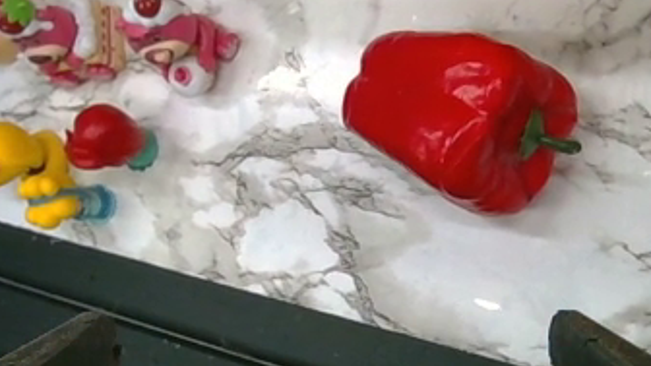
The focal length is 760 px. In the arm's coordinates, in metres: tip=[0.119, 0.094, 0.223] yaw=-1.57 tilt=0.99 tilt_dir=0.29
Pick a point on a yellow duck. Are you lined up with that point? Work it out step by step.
Yellow duck: at (2, 153)
Where the gripper would land if lowered vertically: (536, 293)
Offset right in the image ~ -0.275 m
Offset up in the image ~ 0.076 m
Image right, in the arm's axes = (cos(yaw), sin(yaw)) = (cos(-1.57), sin(-1.57)) = (0.001, -1.000)
Image up, in the arm's axes = (-sin(yaw), cos(yaw)) = (1.000, 0.001)
Move = offset right * image right + offset up * image up = -0.275 * (0.001, -1.000) + 0.076 * (1.000, 0.001) = (0.076, 0.275) m
Goal = tip + move = (0.119, 0.094) + (0.076, 0.275) = (0.195, 0.369) m
Distance to move = sqrt(0.076**2 + 0.275**2) = 0.285 m
Lined up (within 0.02 m)? 0.285 >= 0.02, so no
